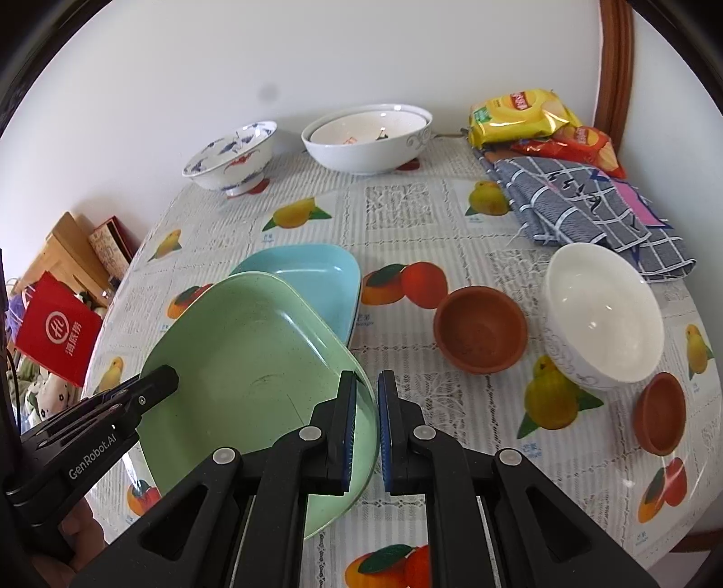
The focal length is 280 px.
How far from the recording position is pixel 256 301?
0.154 metres

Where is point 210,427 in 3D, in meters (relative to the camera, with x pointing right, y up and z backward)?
(-0.097, -0.074, -0.142)

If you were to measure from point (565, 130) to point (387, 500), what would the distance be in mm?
546

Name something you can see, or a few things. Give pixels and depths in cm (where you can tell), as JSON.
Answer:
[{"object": "blue plate", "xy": [316, 276], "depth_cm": 25.4}, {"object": "checked cloth", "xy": [587, 203], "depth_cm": 24.2}, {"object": "red bag", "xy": [58, 328]}, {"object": "green plate", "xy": [253, 362], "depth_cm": 15.1}, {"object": "white bowl", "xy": [601, 312], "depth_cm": 19.2}]

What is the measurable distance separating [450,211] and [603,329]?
8.35 inches

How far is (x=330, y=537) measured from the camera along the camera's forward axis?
0.145 m

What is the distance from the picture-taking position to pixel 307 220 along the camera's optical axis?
0.323 m

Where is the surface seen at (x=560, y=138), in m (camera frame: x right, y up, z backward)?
(0.305, 0.269, -0.298)

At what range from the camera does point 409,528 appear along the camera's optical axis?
143 millimetres

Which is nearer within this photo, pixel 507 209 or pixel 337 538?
pixel 337 538

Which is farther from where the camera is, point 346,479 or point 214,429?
point 214,429

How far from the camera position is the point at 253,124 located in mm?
405

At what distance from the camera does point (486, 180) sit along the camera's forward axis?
33.0 centimetres

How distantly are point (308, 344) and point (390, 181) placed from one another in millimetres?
283

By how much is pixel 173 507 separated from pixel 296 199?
0.378 metres

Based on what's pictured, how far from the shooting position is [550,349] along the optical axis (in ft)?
0.539

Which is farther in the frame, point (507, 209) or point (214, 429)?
point (507, 209)

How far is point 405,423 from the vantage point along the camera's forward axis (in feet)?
0.277
